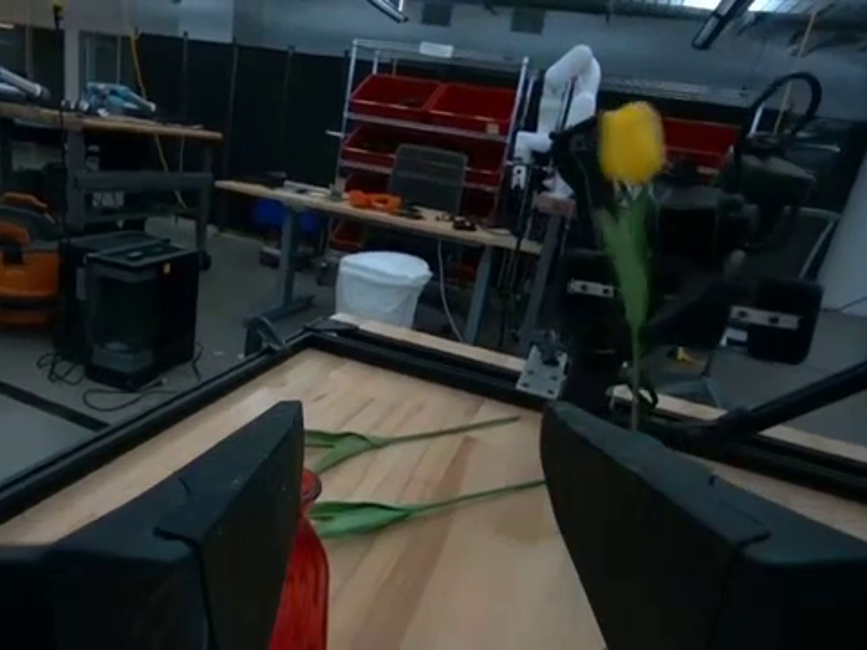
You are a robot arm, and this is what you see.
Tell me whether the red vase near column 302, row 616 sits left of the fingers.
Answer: Yes
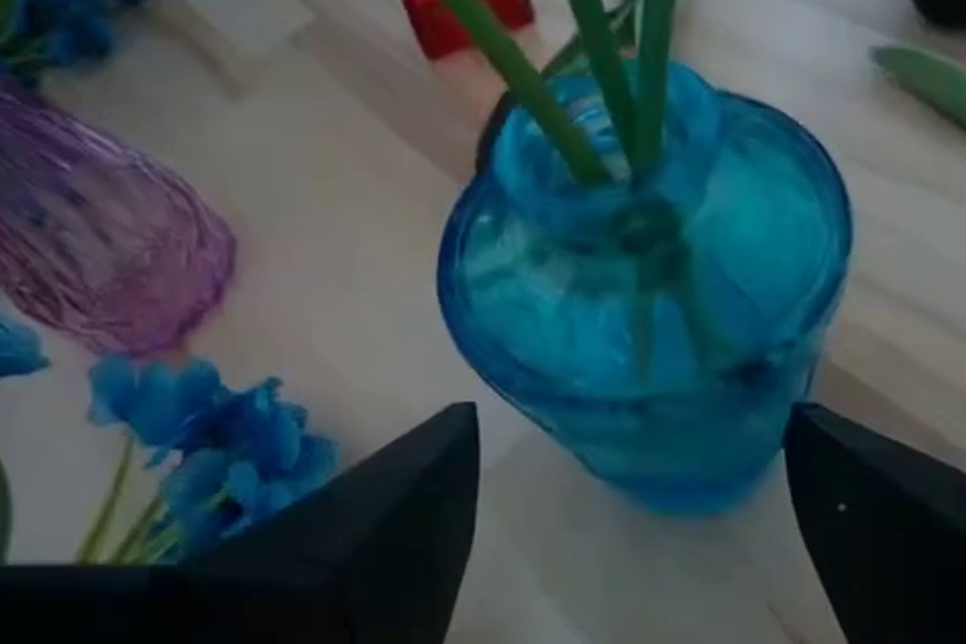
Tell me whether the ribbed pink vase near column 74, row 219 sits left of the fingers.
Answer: Yes
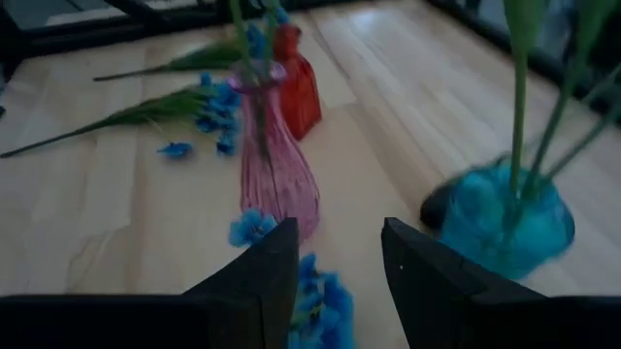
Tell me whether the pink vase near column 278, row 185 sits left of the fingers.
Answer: Yes
